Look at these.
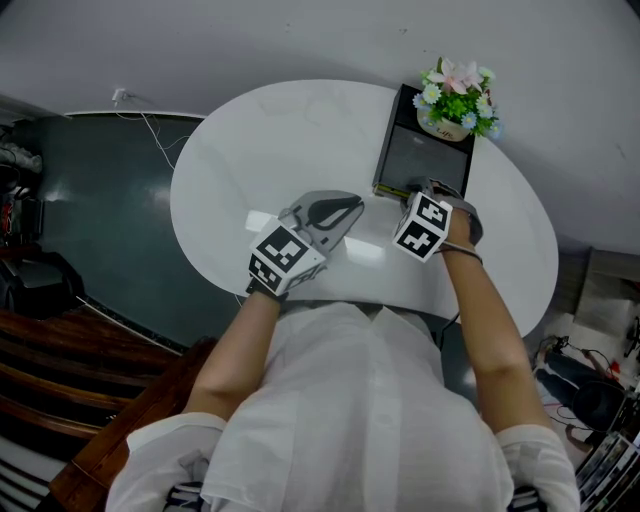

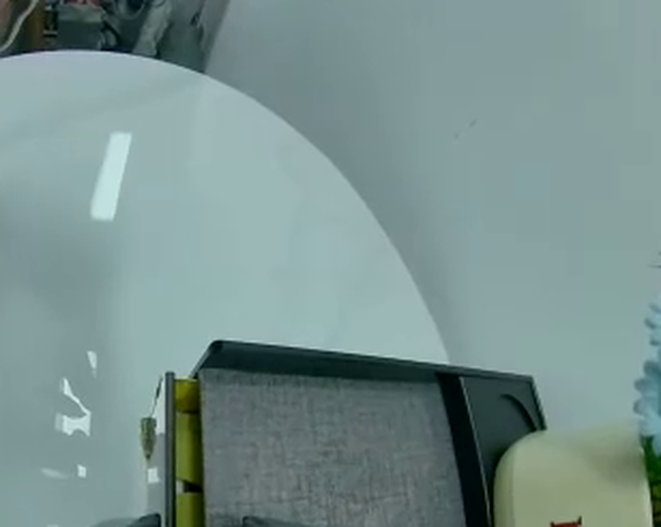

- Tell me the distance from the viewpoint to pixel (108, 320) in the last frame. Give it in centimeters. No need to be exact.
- 16 centimeters
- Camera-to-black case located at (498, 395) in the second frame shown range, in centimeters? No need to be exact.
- 20 centimeters
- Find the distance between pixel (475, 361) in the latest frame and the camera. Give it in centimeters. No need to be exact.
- 33 centimeters
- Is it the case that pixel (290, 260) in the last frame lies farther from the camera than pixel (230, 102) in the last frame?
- no
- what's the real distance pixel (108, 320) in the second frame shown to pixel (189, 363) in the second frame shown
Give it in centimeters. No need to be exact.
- 6 centimeters
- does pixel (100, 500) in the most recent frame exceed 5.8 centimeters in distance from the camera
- yes
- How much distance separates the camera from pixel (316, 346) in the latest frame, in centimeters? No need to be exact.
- 25 centimeters
